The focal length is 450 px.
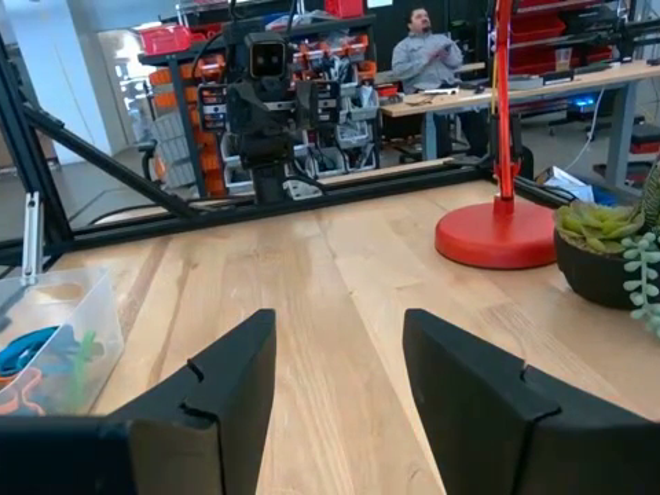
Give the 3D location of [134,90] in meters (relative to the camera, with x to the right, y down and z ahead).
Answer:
(-2.241, -1.799, 4.891)

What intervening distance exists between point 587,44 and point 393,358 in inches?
146.92

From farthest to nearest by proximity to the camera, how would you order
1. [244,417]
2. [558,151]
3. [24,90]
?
[558,151] → [24,90] → [244,417]

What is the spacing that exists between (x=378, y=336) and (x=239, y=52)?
40.8 centimetres

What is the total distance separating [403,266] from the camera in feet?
1.70

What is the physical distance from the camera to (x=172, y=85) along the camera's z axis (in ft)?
8.13

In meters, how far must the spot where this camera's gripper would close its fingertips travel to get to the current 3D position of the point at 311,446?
0.21

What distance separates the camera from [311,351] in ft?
1.27

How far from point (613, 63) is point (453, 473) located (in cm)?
345.7

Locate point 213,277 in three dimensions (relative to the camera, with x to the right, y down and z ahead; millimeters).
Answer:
(-147, 37, 549)

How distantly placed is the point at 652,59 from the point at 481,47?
2.06 m

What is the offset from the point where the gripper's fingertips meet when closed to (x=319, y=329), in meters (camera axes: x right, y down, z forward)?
(-0.012, 0.058, 0.307)

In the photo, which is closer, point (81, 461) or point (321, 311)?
point (81, 461)

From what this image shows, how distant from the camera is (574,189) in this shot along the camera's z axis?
7.911ft

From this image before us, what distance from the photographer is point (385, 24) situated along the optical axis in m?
4.22

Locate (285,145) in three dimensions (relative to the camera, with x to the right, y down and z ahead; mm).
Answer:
(-72, -162, 700)

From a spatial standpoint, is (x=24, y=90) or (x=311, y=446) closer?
(x=311, y=446)

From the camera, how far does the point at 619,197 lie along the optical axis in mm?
2793

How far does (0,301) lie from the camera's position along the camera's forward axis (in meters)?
0.48

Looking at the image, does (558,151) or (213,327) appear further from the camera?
(558,151)

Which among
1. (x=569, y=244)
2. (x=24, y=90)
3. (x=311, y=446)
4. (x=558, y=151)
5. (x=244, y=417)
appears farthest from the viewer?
(x=558, y=151)

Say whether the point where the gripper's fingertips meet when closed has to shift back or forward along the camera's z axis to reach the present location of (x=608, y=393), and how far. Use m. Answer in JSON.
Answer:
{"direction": "forward", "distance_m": 0.201}

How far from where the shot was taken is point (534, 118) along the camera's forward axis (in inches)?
196.09

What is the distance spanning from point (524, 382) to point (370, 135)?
2395mm

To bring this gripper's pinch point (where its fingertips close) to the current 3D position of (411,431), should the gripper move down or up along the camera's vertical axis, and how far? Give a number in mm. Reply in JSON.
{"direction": "down", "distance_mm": 102}

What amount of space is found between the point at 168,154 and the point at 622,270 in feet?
9.05

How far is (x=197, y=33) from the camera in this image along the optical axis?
2.52 metres
